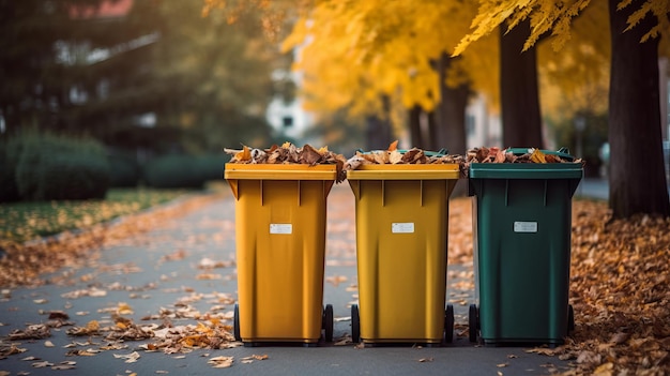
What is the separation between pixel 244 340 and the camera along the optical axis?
20.7 ft

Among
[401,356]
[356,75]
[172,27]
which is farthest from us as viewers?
[172,27]

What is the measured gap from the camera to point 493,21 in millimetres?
6957

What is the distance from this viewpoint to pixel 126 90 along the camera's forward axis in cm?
3284

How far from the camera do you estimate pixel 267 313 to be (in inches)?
247

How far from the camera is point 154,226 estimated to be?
1803 cm

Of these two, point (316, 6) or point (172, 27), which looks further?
point (172, 27)

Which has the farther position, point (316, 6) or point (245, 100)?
point (245, 100)

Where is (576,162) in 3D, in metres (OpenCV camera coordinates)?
(1.73, -0.18, 6.17)

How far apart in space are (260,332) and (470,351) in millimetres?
1519

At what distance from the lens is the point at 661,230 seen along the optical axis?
9.25 meters

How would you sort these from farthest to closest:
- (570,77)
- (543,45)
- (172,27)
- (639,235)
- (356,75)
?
(172,27), (356,75), (570,77), (543,45), (639,235)

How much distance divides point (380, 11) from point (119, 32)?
2347 cm

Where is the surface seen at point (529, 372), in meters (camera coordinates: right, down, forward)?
(1.24, 1.18, 5.52)

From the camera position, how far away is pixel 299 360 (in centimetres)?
593

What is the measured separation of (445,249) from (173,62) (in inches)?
1197

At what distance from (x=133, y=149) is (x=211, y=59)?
5.17 metres

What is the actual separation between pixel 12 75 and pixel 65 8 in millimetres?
3359

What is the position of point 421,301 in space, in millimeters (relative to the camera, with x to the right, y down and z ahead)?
(619, 815, 6191)

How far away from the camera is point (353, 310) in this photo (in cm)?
639

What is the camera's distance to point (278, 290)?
20.6 feet

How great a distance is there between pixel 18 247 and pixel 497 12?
8427mm

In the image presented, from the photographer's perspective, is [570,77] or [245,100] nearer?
[570,77]
